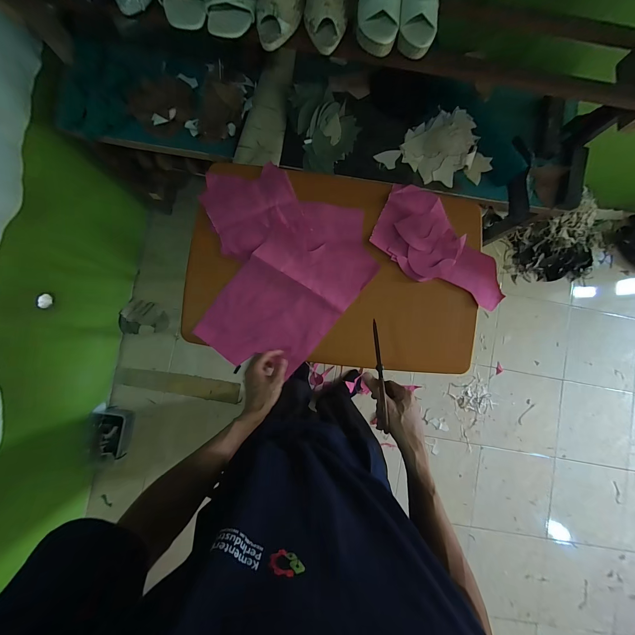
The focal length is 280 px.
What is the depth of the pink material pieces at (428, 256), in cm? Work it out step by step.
Endpoints: (385, 202), (497, 305)
Physical size ≈ 40.6 cm
Size in the image = √((497 - 385)² + (305 - 202)²) = 152 px
Distance = focal length × physical size / size in the image = 280 × 40.6 / 152 = 74.8 cm
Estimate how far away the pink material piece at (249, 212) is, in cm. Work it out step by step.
Endpoints: (210, 172), (247, 258)
Physical size ≈ 23.7 cm
Size in the image = √((247 - 210)² + (258 - 172)²) = 94 px
Distance = focal length × physical size / size in the image = 280 × 23.7 / 94 = 70.6 cm
